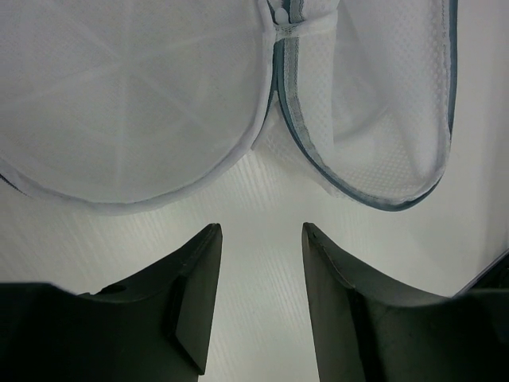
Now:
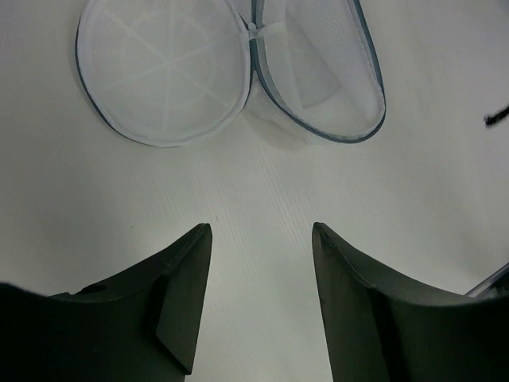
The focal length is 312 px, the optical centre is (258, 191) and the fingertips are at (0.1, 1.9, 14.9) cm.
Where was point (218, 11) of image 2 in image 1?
out of view
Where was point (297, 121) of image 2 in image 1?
[325, 175]
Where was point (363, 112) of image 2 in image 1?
[415, 162]
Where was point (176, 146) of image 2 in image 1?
[136, 211]
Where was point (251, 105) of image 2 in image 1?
[261, 142]
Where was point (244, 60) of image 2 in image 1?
[263, 78]
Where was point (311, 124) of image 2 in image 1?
[343, 175]
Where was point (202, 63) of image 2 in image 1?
[185, 67]
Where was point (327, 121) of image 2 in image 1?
[362, 165]
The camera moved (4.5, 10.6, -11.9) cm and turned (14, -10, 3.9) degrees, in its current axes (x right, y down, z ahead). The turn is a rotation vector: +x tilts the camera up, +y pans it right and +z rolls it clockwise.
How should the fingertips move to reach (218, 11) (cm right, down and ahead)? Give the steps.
Match in image 1: out of view, so can't triangulate
Estimated depth: about 29.6 cm
Right of the camera: about -3.9 cm
Down from the camera: about -17.3 cm
From the fingertips = (right, down, depth) - fingertips = (-3.9, -17.3, 29.6) - (0.1, 1.9, 14.9) = (-4.0, -19.2, 14.7) cm
Between the fingers? no
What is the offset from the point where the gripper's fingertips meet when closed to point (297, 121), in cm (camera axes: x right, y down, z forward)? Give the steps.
Match in image 1: (325, 175)
Lens distortion: small
Corrected for the turn = (325, 175) rotated by (-14, 10, -3.9) degrees = (388, 247)
Disparity in y = 247 - 121 = 126 px
Pixels from centre = 247 - 191 = 56 px
Depth = (focal length * move down - pixels from centre * move ahead) / disparity = (312 * 10.6 - 56 * (-11.9)) / 126 = (3307.2 - (-666.4)) / 126 = 3973.6 / 126 = 31.5 cm
Right of the camera = (x - centre x) * depth / focal length = (297 - 258) * 31.5 / 312 = 3.9 cm
Down from the camera = (y - centre y) * depth / focal length = (121 - 191) * 31.5 / 312 = -7.1 cm
From the fingertips = (right, down, depth) - fingertips = (3.9, -7.1, 31.5) - (0.1, 1.9, 14.9) = (3.8, -9.0, 16.6) cm
Between the fingers? no
